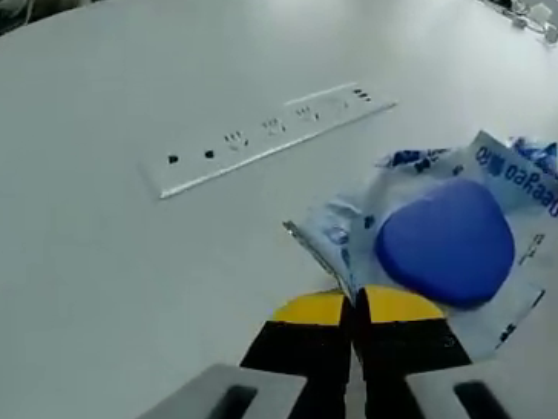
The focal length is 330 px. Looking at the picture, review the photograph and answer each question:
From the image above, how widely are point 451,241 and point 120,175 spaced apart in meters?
0.26

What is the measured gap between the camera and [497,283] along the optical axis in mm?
139

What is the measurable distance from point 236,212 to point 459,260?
160mm

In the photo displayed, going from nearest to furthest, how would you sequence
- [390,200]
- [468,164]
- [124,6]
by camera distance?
[390,200], [468,164], [124,6]

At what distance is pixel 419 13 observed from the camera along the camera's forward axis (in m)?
0.62

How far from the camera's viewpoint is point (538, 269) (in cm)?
15.4

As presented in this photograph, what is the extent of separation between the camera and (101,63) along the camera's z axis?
371 mm

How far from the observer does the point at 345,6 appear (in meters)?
0.57

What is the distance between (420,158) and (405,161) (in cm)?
1.4

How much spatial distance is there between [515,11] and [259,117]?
1456 mm

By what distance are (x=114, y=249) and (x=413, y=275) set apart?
0.20 meters

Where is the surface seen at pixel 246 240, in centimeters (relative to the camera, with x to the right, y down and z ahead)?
(-2.4, 2.2, 23.3)

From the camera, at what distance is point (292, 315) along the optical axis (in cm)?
10.2

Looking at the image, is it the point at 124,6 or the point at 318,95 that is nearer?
the point at 318,95

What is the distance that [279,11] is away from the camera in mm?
521

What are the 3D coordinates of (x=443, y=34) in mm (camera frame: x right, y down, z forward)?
(339, -366, 545)

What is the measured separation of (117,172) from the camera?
26.2 centimetres

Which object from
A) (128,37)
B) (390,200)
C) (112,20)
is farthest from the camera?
(112,20)

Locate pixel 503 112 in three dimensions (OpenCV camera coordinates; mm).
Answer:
(322, -131, 370)

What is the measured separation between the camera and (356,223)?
14.1cm

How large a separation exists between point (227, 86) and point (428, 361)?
1.133ft

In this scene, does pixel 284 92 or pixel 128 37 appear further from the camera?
pixel 128 37

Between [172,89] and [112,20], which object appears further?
[112,20]
